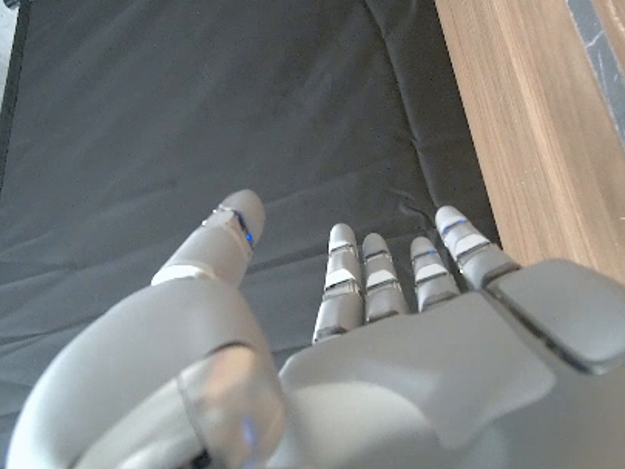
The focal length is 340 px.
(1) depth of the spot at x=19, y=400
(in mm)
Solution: 538 mm
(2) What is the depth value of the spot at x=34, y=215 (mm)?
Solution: 642 mm
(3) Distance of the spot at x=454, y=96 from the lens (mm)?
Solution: 478 mm
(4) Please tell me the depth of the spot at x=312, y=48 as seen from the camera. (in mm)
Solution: 571 mm
